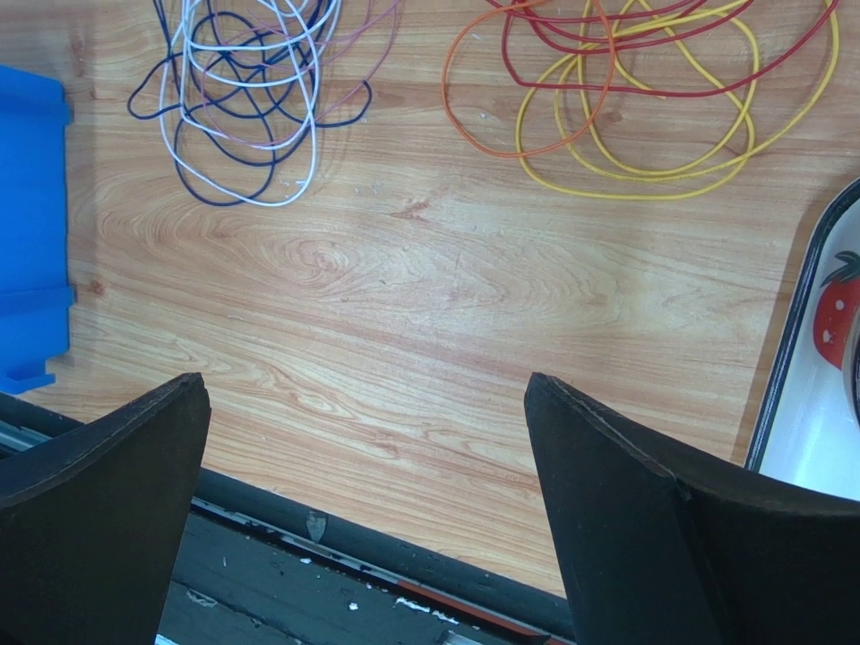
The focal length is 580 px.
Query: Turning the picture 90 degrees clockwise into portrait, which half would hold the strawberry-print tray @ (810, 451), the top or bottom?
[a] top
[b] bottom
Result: b
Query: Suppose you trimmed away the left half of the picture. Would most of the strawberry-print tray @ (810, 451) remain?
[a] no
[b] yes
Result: b
